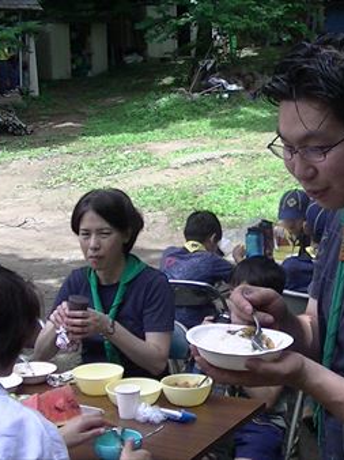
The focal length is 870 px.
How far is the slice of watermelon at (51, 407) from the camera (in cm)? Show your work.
Opposite edges: (23, 404), (74, 389)
Actual size ≈ 16.1 cm
Size in pixels = √((74 - 23)² + (404 - 389)²) = 53 px
Distance from the camera = focal length · actual size / size in pixels = 870 · 16.1 / 53 = 264.3 cm
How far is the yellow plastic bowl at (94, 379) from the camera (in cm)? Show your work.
Opposite edges: (72, 376), (124, 371)
Actual size ≈ 18.1 cm
Size in pixels = √((124 - 72)² + (376 - 371)²) = 52 px
Distance from the camera = focal length · actual size / size in pixels = 870 · 18.1 / 52 = 302.8 cm
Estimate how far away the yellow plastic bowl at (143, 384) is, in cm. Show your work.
Opposite edges: (105, 391), (162, 390)
Actual size ≈ 19.0 cm
Size in pixels = √((162 - 105)² + (391 - 390)²) = 57 px
Distance from the camera = focal length · actual size / size in pixels = 870 · 19.0 / 57 = 290.0 cm
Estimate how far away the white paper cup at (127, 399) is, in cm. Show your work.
Opposite edges: (127, 383), (127, 419)
Actual size ≈ 11.6 cm
Size in pixels = 419 - 383 = 36 px
Distance from the camera = focal length · actual size / size in pixels = 870 · 11.6 / 36 = 280.3 cm
